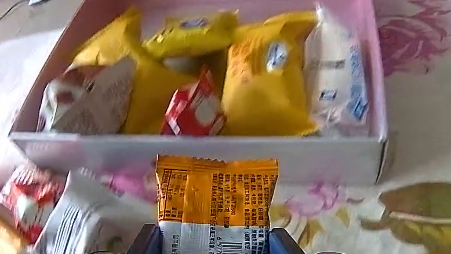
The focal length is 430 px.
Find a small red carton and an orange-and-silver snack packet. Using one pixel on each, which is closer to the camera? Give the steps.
Small red carton: pixel (195, 113), depth ~ 24.8 cm
Orange-and-silver snack packet: pixel (218, 235), depth ~ 13.6 cm
Depths: 13.6 < 24.8
Answer: orange-and-silver snack packet
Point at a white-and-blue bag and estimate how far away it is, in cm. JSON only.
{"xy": [337, 72], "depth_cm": 27.7}
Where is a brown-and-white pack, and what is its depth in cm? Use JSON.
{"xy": [91, 102], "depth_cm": 27.2}
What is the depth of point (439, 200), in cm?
23.6
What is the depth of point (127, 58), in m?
0.29
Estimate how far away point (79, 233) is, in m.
0.23
